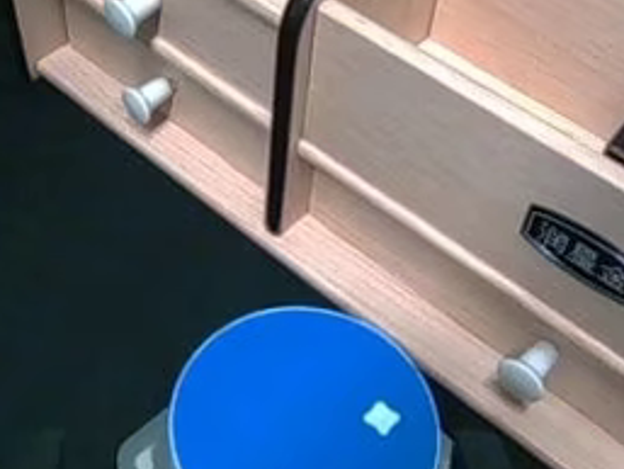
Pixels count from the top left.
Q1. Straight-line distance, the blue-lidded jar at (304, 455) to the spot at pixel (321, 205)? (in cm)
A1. roughly 10.2 cm

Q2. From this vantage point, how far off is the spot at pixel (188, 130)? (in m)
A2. roughly 0.299 m

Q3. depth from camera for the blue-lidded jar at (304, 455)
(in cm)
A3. roughly 18.9 cm

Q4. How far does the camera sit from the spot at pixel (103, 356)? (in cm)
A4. roughly 25.9 cm

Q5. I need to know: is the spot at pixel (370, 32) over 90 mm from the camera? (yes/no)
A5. yes

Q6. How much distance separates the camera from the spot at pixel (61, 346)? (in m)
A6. roughly 0.259 m

